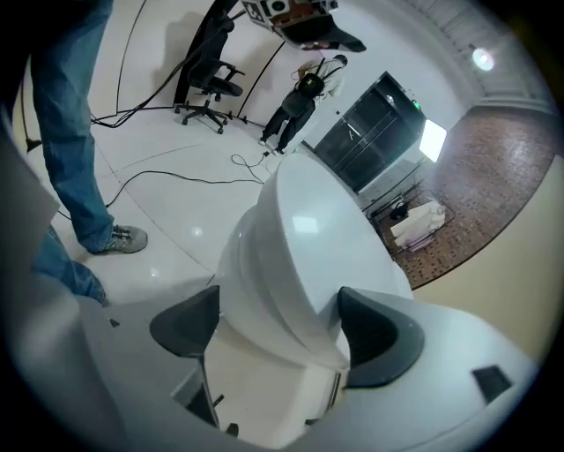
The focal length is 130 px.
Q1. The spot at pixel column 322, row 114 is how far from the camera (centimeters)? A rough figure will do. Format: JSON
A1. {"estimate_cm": 291}

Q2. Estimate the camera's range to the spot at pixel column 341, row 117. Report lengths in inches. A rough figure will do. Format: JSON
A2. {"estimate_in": 111}

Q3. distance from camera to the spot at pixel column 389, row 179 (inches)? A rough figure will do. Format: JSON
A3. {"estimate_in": 114}

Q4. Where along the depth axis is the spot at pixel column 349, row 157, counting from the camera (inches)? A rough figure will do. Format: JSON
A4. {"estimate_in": 134}

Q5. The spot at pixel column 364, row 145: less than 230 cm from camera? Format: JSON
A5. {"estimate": false}

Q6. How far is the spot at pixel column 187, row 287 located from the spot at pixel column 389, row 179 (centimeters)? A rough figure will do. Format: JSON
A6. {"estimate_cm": 440}

